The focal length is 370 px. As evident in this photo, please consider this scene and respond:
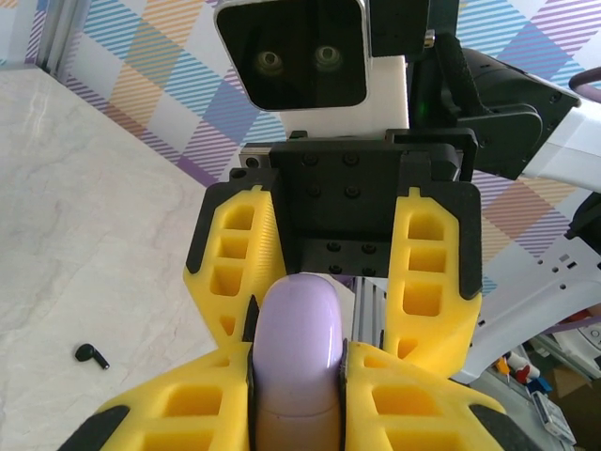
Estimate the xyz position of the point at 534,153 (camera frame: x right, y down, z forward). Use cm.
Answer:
(14.8, -4.5, 22.5)

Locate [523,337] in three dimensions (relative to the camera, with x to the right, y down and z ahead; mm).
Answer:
(250, 121, 399)

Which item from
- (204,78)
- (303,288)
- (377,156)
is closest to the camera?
(303,288)

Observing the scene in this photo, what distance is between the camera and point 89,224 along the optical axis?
465 millimetres

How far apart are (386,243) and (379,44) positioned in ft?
0.269

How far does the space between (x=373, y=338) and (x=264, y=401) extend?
0.617m

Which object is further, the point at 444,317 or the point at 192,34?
the point at 192,34

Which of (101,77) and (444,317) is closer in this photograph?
(444,317)

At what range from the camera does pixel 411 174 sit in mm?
125

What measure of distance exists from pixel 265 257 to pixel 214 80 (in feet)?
2.065

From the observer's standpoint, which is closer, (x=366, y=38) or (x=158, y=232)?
(x=366, y=38)

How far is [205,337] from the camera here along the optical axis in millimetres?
445

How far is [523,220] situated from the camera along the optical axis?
68.0 cm

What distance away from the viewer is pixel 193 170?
2.497 feet

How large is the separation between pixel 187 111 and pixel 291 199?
2.046ft

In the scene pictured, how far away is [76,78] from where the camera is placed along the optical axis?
2.370ft

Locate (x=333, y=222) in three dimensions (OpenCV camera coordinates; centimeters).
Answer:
(1.7, -0.2, 16.5)

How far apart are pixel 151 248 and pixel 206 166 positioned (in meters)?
0.296

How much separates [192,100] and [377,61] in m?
0.646

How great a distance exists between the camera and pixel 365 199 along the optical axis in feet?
0.503

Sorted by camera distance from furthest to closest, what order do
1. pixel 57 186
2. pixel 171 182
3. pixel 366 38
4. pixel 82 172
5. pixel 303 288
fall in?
1. pixel 171 182
2. pixel 82 172
3. pixel 57 186
4. pixel 366 38
5. pixel 303 288

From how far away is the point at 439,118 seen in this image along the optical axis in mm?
206

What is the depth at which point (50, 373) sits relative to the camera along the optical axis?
322mm
